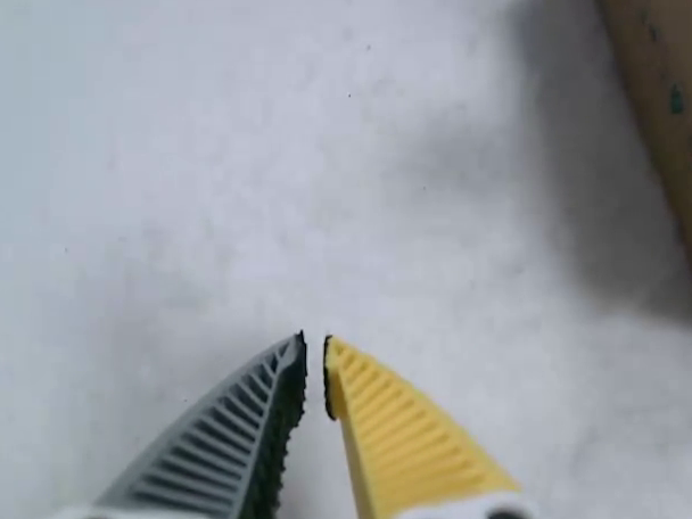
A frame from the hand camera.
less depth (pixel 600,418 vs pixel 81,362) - pixel 600,418
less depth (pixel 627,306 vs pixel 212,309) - pixel 627,306
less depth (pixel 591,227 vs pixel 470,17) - pixel 591,227
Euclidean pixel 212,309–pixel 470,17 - 146 mm
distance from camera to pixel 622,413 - 140 mm
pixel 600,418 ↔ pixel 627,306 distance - 33 mm
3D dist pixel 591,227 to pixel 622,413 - 55 mm
